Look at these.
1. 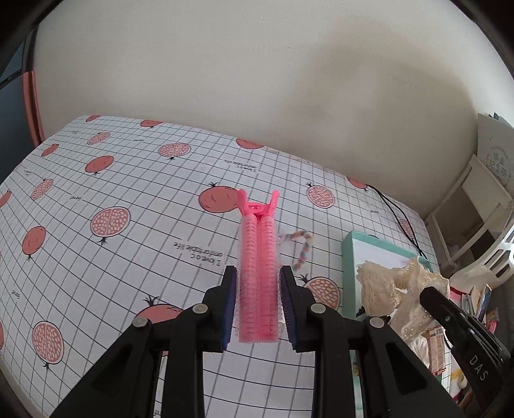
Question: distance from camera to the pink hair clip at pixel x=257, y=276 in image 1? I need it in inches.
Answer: about 4.3 inches

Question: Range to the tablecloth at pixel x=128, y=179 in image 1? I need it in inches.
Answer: about 11.8 inches

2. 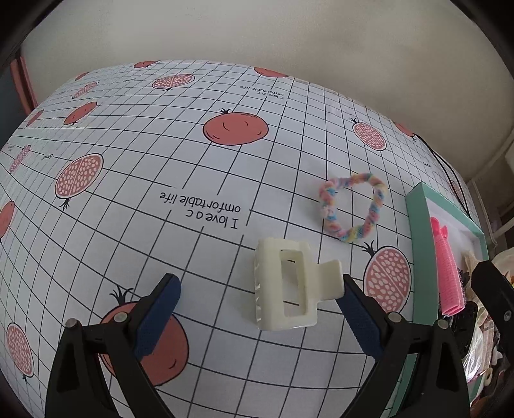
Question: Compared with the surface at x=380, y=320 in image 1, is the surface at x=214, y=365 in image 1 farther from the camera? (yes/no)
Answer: yes

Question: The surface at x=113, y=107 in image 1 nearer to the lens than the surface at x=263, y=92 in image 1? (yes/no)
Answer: no

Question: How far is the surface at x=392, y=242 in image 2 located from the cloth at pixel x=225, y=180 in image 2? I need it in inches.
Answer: about 6.5 inches

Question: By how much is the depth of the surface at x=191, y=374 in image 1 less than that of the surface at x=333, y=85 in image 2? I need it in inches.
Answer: 11.2 inches

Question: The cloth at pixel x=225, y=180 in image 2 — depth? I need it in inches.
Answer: about 6.3 inches

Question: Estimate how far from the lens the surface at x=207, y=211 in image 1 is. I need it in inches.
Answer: about 11.5 inches

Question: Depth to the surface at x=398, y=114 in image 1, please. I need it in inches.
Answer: about 13.7 inches

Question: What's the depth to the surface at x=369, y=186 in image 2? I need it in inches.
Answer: about 7.3 inches

